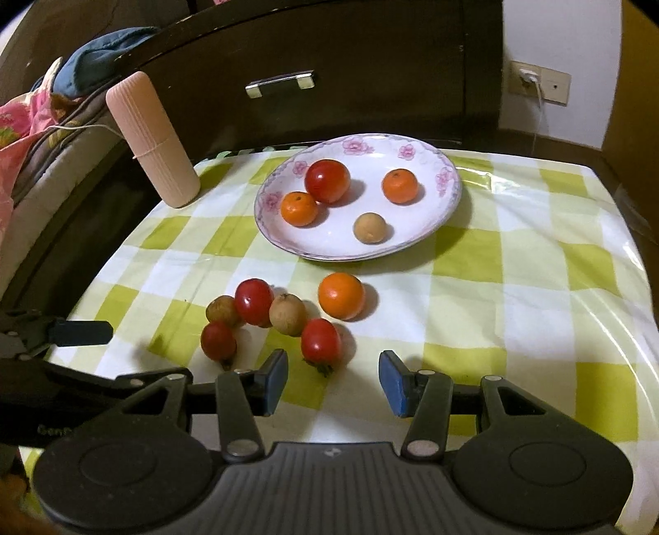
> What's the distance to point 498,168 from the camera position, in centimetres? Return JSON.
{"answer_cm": 27}
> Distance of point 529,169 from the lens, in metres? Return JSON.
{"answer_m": 0.26}
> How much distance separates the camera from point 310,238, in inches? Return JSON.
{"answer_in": 10}
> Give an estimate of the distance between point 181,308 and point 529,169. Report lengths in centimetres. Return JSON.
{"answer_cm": 38}
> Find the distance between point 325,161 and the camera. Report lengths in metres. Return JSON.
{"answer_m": 0.27}
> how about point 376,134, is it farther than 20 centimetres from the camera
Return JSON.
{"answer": true}
